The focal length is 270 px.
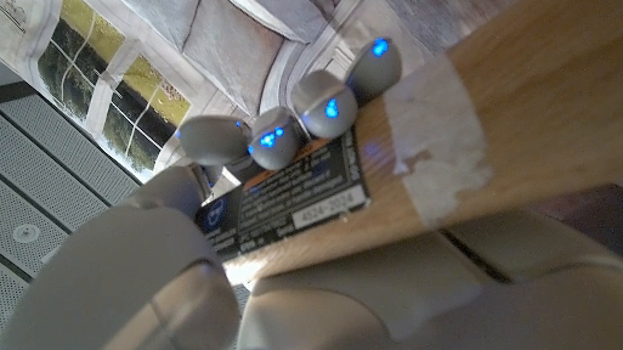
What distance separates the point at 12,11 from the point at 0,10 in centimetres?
3.6

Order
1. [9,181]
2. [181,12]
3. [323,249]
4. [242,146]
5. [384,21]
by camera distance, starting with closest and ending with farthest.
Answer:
[323,249]
[242,146]
[384,21]
[181,12]
[9,181]

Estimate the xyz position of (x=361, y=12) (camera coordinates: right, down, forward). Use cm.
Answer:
(7.5, -23.0, 42.2)

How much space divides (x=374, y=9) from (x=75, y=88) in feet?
2.149

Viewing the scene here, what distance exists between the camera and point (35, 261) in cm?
96.6

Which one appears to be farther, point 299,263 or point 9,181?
point 9,181

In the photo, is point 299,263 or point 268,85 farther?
point 268,85

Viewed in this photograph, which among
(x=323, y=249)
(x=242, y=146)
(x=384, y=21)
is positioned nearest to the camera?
(x=323, y=249)

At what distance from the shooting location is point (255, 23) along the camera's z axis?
1.537ft

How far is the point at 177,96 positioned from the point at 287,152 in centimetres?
57.1

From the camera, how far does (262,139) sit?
8.2 cm

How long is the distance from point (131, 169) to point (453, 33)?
2.415 ft

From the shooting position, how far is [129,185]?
1353 millimetres

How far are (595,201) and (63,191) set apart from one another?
5.719 ft

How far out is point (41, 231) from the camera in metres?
1.021

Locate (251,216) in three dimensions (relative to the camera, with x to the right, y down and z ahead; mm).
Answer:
(-19, 12, 83)

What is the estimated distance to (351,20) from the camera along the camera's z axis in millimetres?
427

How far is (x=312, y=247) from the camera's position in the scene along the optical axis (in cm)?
7.1

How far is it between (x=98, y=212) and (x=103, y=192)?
0.099 m

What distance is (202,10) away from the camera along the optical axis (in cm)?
47.8

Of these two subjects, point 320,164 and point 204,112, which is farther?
point 204,112

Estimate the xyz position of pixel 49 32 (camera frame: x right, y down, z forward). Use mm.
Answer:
(-596, -297, 561)

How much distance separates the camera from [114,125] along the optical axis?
592mm
